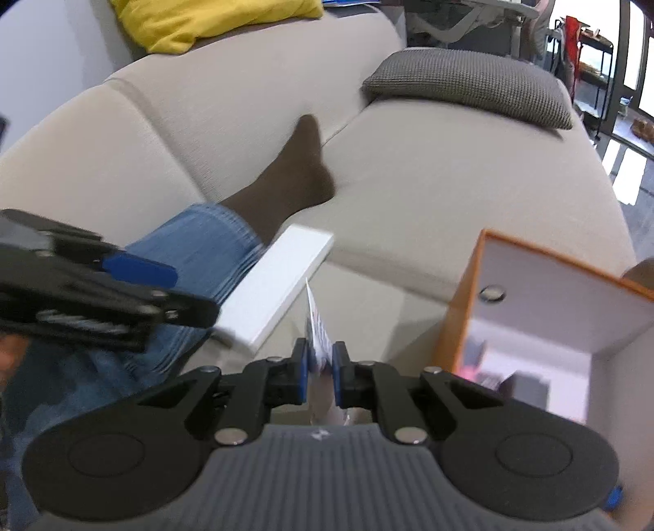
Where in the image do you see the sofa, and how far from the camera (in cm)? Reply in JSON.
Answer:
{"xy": [429, 196], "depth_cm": 43.9}

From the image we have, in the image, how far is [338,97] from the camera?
60.8 cm

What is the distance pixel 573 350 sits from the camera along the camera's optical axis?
24.3 cm

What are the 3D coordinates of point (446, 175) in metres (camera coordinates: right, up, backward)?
(0.210, 0.161, -0.468)

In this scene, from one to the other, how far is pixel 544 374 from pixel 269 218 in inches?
15.16

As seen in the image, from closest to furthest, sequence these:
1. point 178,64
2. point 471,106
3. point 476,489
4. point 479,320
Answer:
point 476,489 < point 479,320 < point 178,64 < point 471,106

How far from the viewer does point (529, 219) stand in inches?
15.17

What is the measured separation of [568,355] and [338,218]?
1.145ft

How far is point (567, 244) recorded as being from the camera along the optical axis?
348 mm

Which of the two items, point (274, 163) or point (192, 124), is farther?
point (274, 163)

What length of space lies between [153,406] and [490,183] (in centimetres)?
53.2

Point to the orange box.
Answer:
(543, 310)

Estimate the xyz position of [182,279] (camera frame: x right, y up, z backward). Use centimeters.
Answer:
(-13.7, -0.8, -28.3)

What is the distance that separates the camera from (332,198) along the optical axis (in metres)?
0.46

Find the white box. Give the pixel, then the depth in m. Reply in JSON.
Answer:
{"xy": [274, 286], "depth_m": 0.315}

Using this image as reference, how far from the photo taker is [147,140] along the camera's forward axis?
0.33 meters

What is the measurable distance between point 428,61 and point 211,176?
0.62 meters

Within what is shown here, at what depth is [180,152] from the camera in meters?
0.37

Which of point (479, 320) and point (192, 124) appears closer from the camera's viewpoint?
point (479, 320)

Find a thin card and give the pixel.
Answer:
[316, 326]

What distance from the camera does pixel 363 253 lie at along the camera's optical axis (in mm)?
385
